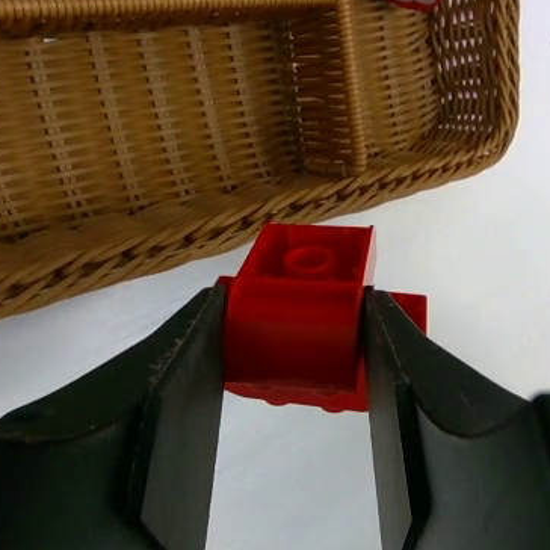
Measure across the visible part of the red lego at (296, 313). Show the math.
Actual size ≈ 4.8 cm
Endpoints: (292, 402), (300, 226)
Size in pixels = √((300 - 292)² + (402 - 226)²) = 176 px
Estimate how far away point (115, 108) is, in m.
0.276
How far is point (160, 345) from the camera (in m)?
0.103
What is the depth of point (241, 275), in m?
0.149
